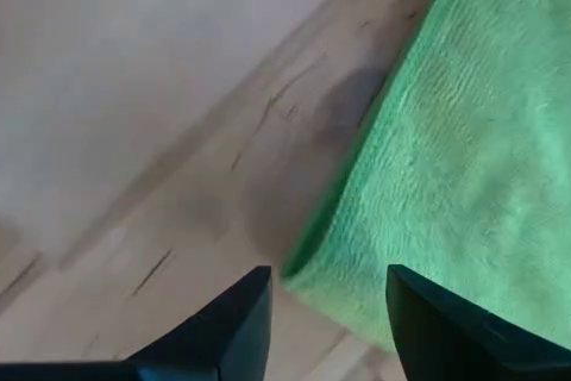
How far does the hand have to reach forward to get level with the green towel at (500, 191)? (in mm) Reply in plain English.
The fingertips would come level with the green towel at (500, 191) after a forward move of 41 millimetres.
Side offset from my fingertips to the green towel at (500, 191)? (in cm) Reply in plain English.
The left/right gap between the gripper fingers and the green towel at (500, 191) measures 6.5 centimetres to the right.
